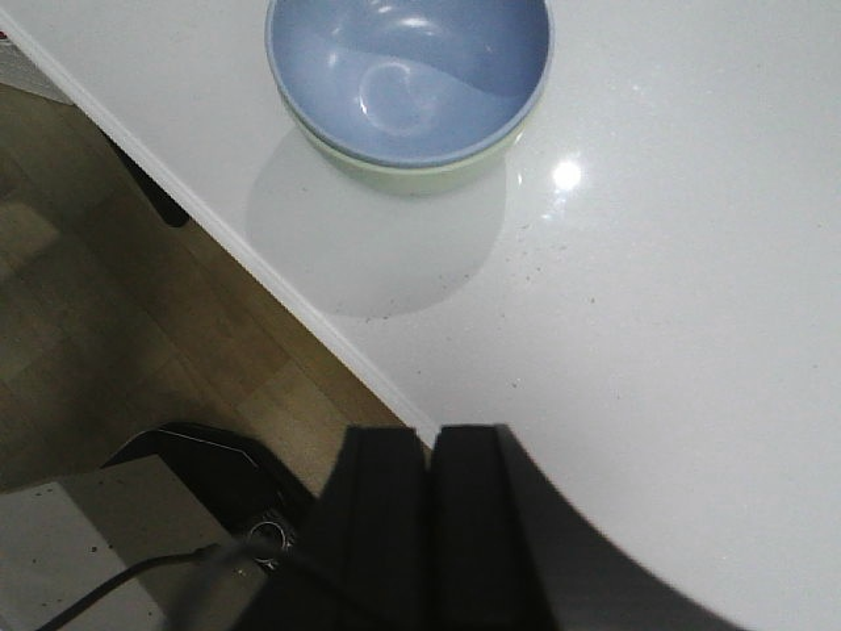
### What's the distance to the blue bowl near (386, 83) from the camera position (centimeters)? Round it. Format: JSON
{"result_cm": 36}

